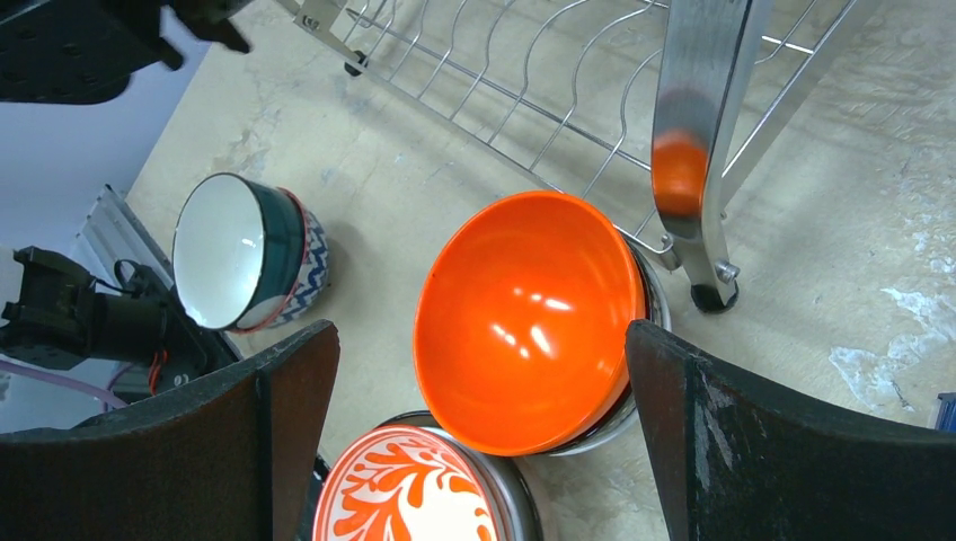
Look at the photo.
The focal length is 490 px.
Quick one: is the orange bowl at 532,293 leftward of the tool tip?
no
How much farther forward along the gripper's axis is the orange bowl at 532,293 than the fingertips (mm)? A rough figure will do. Don't use digits.
sixty-two millimetres
